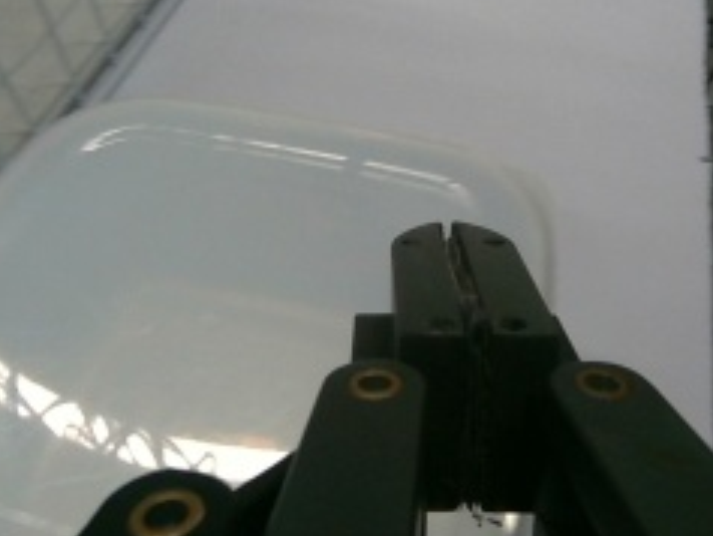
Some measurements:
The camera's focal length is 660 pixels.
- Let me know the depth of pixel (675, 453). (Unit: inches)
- Around 2.3 inches.
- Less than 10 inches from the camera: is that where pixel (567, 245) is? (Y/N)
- Y.
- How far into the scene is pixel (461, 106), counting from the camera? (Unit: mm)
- Around 252 millimetres.
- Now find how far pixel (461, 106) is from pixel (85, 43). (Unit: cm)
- Around 15.4 centimetres.
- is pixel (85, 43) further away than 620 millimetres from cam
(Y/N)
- N.
